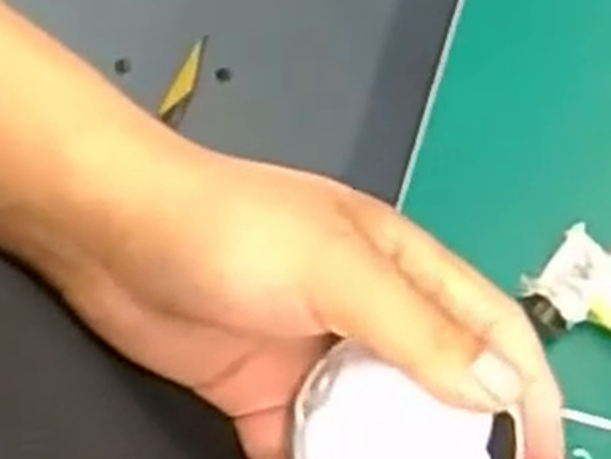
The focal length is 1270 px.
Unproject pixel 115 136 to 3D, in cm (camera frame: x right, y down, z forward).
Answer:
(-5.0, -2.5, 34.2)

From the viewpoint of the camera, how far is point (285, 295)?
32.7cm

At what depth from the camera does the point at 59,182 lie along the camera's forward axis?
33.6cm

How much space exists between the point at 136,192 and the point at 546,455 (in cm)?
13.7

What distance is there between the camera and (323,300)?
32.7cm

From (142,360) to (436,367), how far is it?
92 mm

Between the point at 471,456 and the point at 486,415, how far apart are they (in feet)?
0.039

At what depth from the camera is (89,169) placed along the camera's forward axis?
33.8cm

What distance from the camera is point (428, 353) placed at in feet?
1.077

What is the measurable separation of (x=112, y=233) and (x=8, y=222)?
31 millimetres

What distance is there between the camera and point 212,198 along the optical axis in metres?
0.337

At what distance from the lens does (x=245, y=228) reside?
32.9 centimetres

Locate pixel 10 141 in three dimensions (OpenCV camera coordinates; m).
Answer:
(-0.076, -0.023, 0.336)

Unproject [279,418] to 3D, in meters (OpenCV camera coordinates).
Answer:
(-0.007, 0.056, 0.383)

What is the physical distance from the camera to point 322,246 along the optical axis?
0.328m

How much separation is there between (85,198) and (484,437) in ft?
0.401

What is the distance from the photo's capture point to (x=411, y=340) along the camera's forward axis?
0.328 metres
